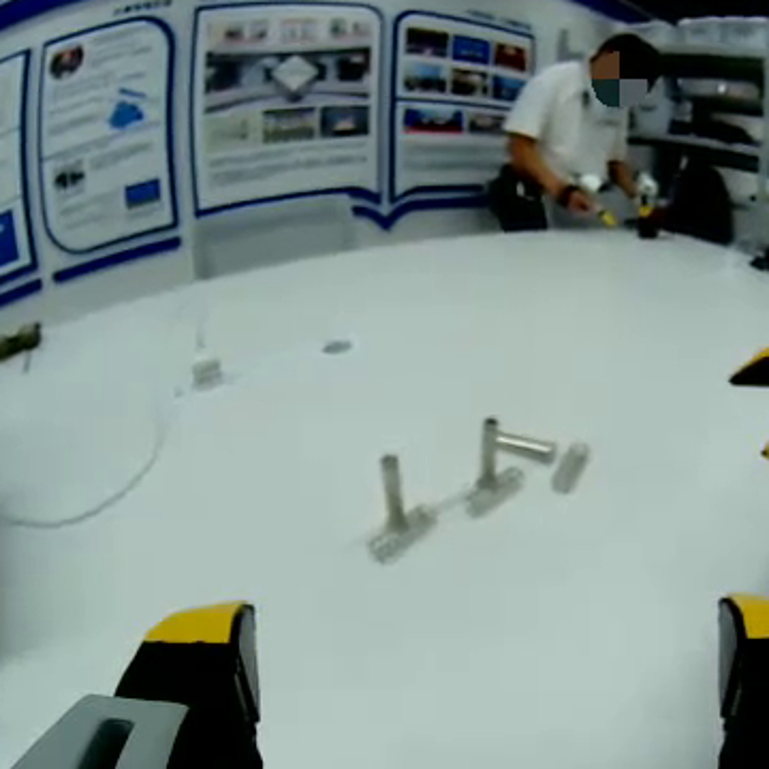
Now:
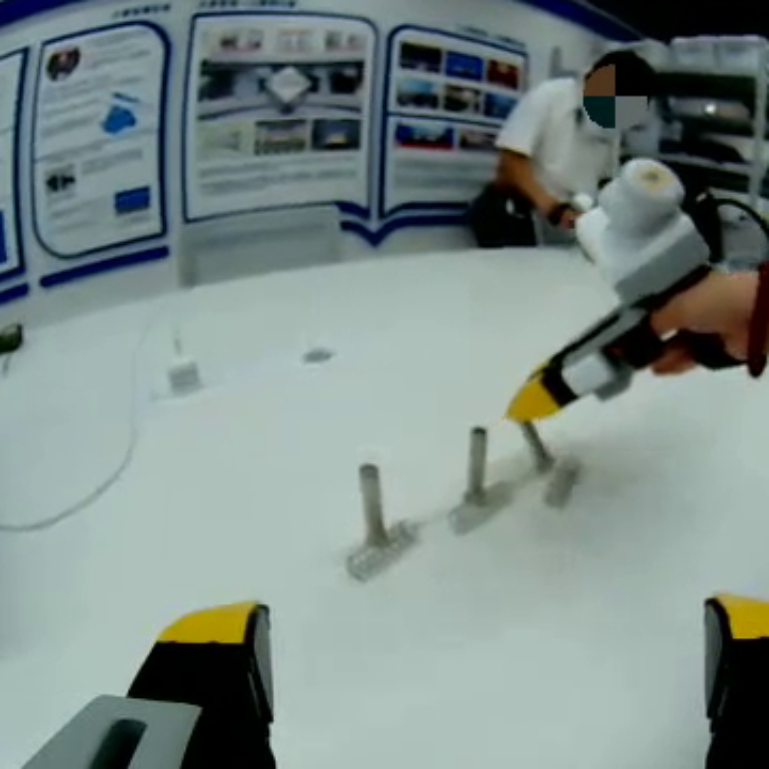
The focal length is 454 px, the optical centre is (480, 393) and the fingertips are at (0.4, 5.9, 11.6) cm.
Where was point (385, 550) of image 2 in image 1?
[405, 534]
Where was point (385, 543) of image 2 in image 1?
[404, 528]
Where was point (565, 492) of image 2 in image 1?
[573, 477]
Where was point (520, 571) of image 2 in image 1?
[530, 553]
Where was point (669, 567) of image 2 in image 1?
[671, 552]
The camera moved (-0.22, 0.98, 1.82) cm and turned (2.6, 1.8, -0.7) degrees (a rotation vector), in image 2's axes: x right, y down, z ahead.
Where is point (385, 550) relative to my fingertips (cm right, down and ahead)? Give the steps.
Same point in image 1: (405, 534)
Lens distortion: small
Corrected for the turn = (405, 534) rotated by (-2.6, -1.8, 0.7) degrees = (387, 557)
Parallax in y = 557 - 550 = 7 px, too small to triangulate
Estimated depth ≈ 27.2 cm
Right of the camera ≈ -6.0 cm
Down from the camera ≈ 10.0 cm
Offset = (right, down, depth) - fingertips = (-6.0, 10.0, 27.2) - (0.4, 5.9, 11.6) = (-6.4, 4.1, 15.6) cm
If I closed now, would that point be between the fingertips? no
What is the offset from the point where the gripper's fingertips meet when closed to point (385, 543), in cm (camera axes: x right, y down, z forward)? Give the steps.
Same point in image 1: (404, 528)
Lens distortion: small
Corrected for the turn = (404, 528) rotated by (-2.6, -1.8, 0.7) degrees = (386, 551)
Parallax in y = 551 - 543 = 8 px, too small to triangulate
Estimated depth ≈ 27.7 cm
Right of the camera ≈ -6.1 cm
Down from the camera ≈ 9.7 cm
Offset = (right, down, depth) - fingertips = (-6.1, 9.7, 27.7) - (0.4, 5.9, 11.6) = (-6.5, 3.8, 16.1) cm
If I closed now, would that point be between the fingertips? no
